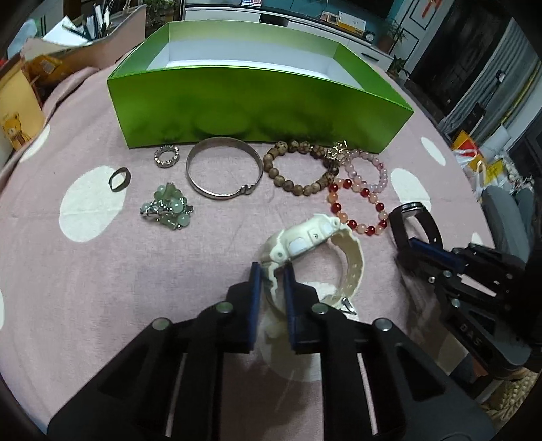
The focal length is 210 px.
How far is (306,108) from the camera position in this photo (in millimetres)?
152

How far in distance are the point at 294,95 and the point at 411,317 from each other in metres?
0.209

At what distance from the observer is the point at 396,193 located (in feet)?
0.651

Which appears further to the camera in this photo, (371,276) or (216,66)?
(371,276)

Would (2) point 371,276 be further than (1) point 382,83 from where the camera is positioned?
No

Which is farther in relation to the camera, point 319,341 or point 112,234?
point 112,234

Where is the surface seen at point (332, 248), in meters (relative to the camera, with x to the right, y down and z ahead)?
(0.045, 0.025, 0.148)

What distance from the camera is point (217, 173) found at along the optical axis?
0.511 feet

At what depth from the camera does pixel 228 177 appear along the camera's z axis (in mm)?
157

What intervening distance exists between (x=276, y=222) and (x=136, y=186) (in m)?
0.111

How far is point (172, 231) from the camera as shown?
0.418 ft

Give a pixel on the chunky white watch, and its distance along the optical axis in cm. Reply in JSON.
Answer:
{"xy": [315, 237], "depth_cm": 10.7}

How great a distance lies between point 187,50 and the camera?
22.1cm

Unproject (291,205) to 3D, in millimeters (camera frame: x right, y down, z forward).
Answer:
(15, -7, 158)

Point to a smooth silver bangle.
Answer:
[223,169]

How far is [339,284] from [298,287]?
0.184 ft

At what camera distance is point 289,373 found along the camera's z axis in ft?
0.334

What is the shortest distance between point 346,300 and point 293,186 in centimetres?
9.3

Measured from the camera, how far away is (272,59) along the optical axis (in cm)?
26.7

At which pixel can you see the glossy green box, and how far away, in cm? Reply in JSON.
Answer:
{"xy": [257, 112], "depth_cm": 14.9}
